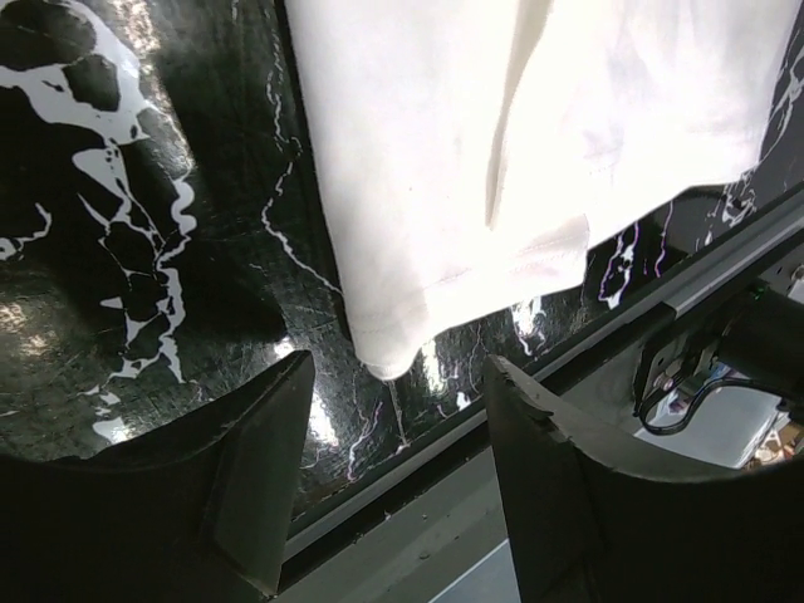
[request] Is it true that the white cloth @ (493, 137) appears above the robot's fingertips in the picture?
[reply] yes
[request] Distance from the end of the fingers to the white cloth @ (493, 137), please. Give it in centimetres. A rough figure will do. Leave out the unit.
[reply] 8
